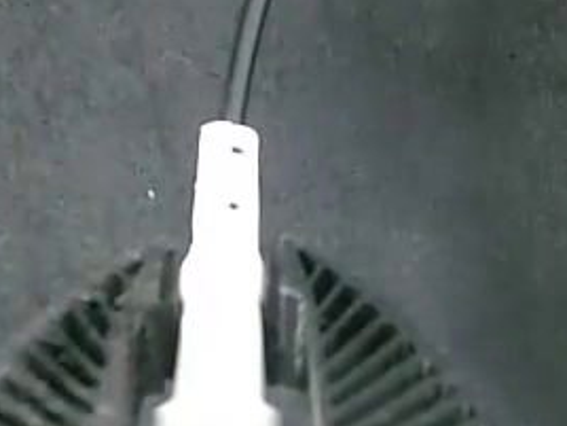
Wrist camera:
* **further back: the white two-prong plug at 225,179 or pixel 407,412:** The white two-prong plug at 225,179.
